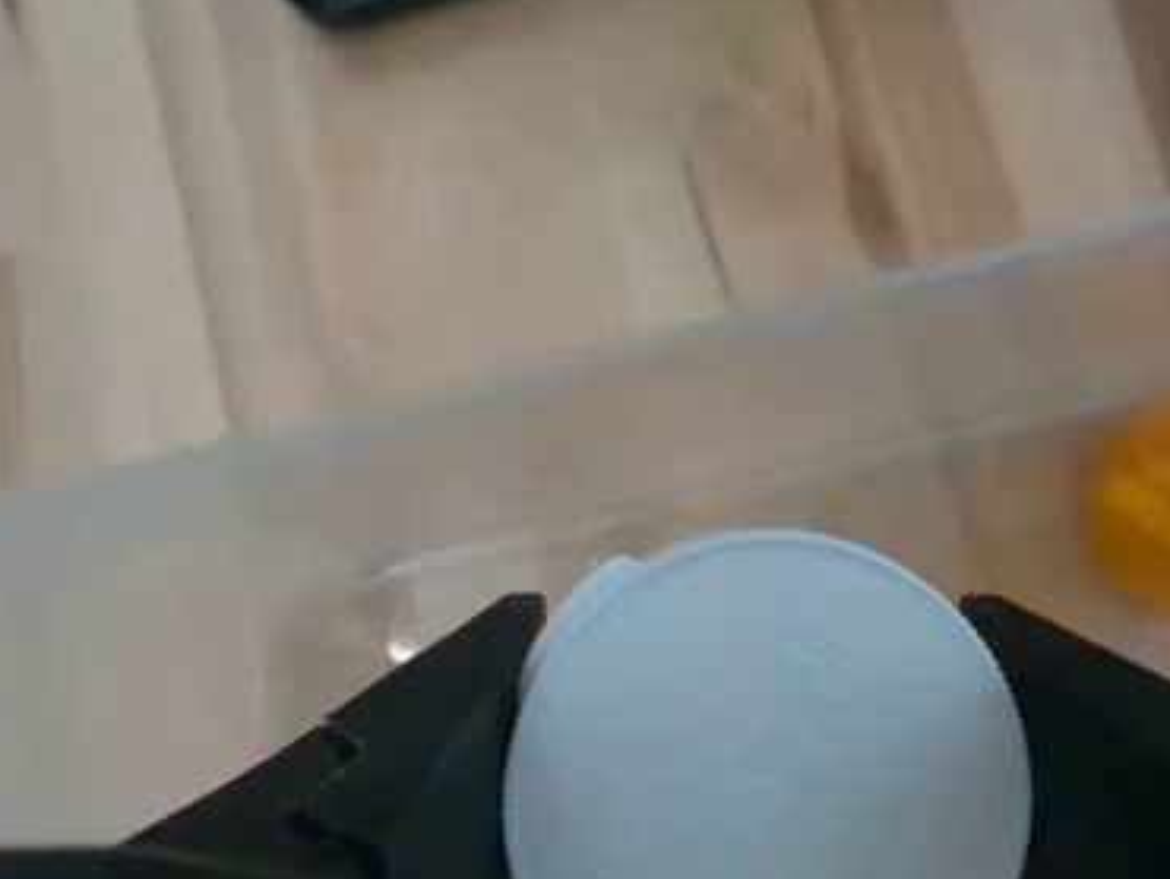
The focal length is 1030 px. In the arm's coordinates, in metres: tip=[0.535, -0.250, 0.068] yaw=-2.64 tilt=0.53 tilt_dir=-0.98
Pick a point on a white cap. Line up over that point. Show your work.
White cap: pixel (769, 779)
Going straight down, the gripper lands at: (770, 633)
Error right in the image ≈ 0.000 m
Error up in the image ≈ -0.011 m
Image right, in the arm's axes = (cos(yaw), sin(yaw)) = (cos(-2.64), sin(-2.64)) = (-0.877, -0.481)
Image up, in the arm's axes = (-sin(yaw), cos(yaw)) = (0.481, -0.877)
Move = error right · image right + error up · image up = 0.000 · (-0.877, -0.481) + (-0.011) · (0.481, -0.877) = (-0.005, 0.010) m
New position = tip + move = (0.535, -0.250) + (-0.005, 0.010) = (0.530, -0.240) m
Distance to move = √((-0.005)² + 0.010²) = 0.011 m
Lined up before the move (within 0.02 m)? 0.011 < 0.02, so yes
